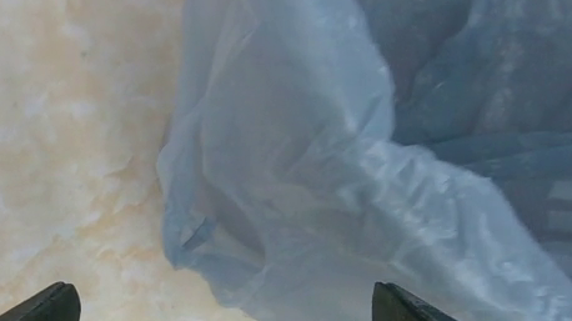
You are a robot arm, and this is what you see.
The trash bag located at <455, 133> — how far ahead of the fingertips along the approach axis? A rough figure will do. 8 inches
Please say if the trash bag located at <455, 133> is on the left or right of the tool. right
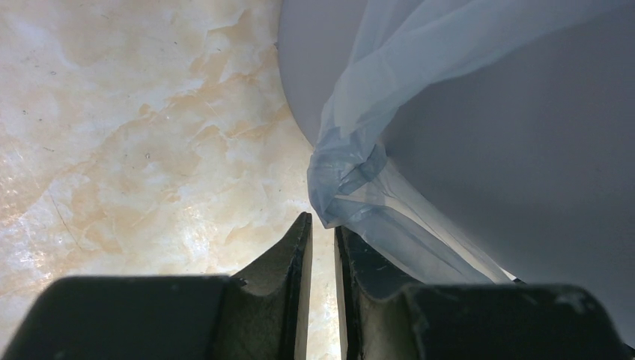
Please say if the trash bag located at <428, 40> is on the left or right of the tool. right
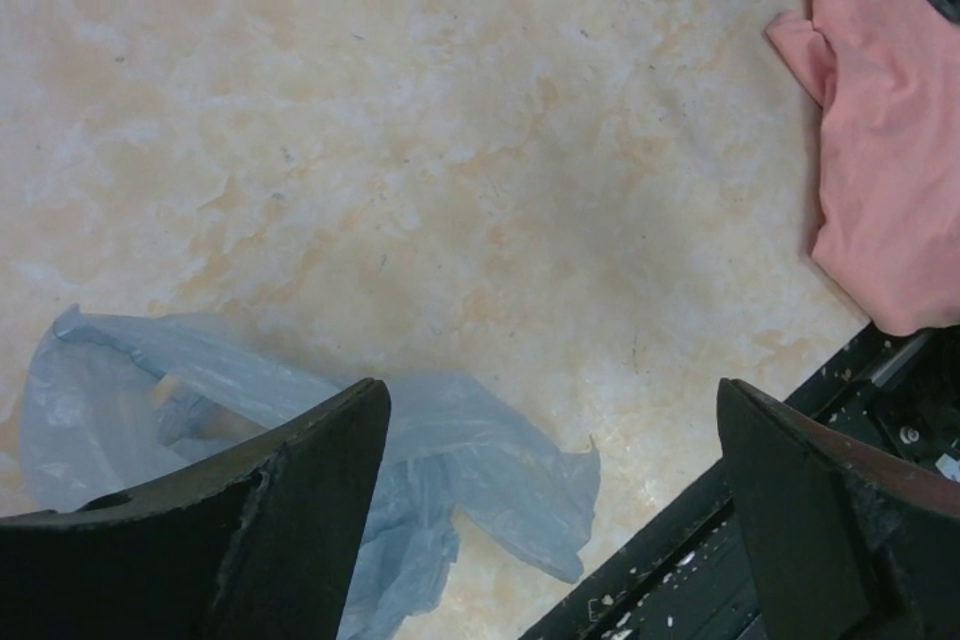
Please say if the trash bag located at <151, 392> is on the left or right of the tool. left
